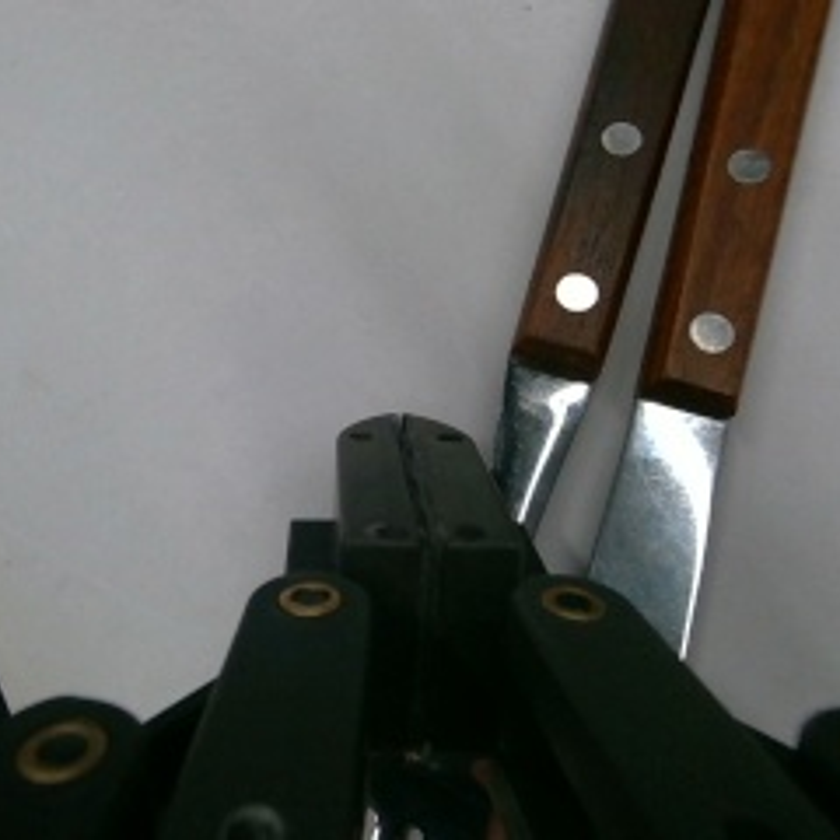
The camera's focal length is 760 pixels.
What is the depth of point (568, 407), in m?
0.109
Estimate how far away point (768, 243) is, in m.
0.104
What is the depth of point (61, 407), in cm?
12.2
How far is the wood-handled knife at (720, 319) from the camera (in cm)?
10.2
